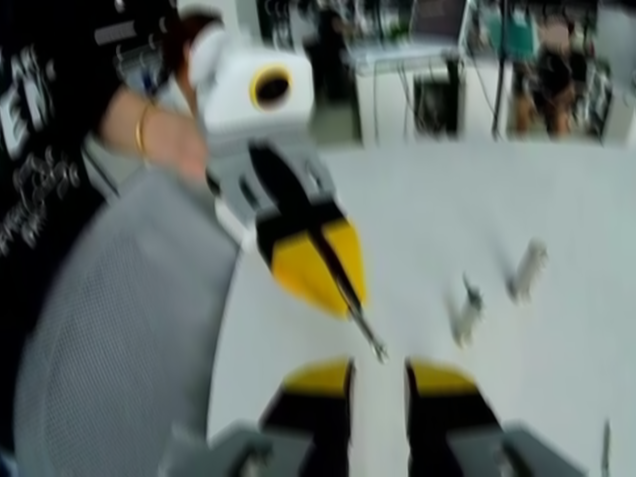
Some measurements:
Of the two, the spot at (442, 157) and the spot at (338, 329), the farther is the spot at (442, 157).
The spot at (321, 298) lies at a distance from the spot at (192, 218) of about 25.9 centimeters.
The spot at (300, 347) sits 24.8 centimeters from the camera.
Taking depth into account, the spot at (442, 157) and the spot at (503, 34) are 144.9 centimeters apart.
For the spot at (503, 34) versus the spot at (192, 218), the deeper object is the spot at (503, 34).
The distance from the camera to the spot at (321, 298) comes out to 13.2 centimeters.
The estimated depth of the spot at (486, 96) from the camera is 153.9 centimeters.
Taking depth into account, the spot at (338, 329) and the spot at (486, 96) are 205.7 centimeters apart.
